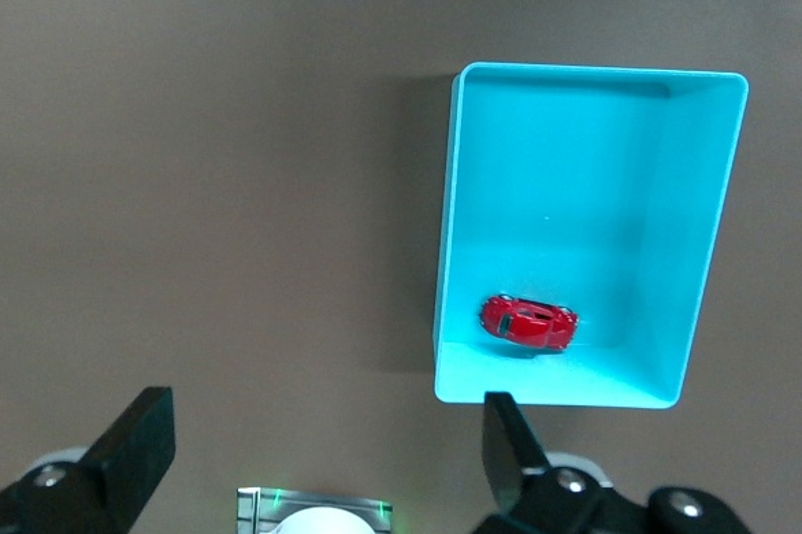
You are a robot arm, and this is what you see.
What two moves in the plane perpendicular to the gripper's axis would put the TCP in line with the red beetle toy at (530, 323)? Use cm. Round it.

Move 18 cm right and 10 cm down.

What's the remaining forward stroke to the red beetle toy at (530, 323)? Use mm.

375 mm more.

